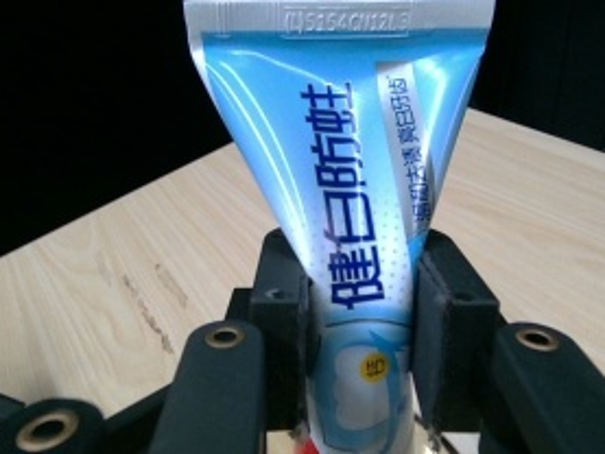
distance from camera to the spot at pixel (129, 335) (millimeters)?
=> 307 mm.
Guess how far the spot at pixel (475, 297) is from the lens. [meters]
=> 0.071 m.
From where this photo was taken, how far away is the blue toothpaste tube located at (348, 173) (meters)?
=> 0.082 m.
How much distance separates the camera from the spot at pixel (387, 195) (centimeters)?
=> 8.2 cm.
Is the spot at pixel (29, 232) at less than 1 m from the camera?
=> Yes.
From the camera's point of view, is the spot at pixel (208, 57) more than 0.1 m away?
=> No.
